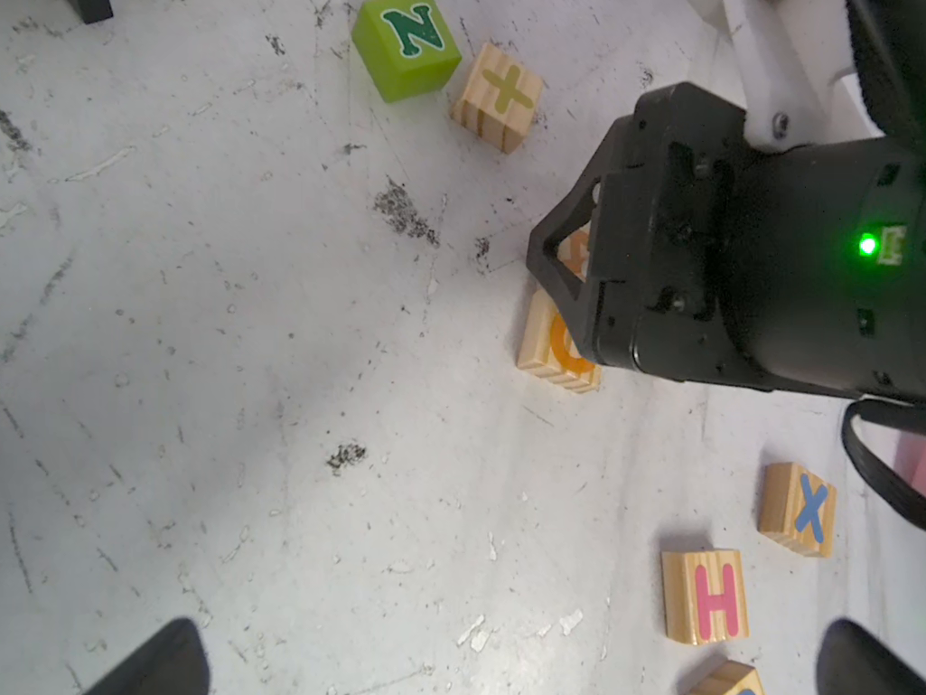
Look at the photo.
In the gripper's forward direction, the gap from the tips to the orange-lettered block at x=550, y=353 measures 13 centimeters.
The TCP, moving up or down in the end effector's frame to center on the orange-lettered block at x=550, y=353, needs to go 3 centimeters down.
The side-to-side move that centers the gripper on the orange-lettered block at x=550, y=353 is 1 centimeter right.
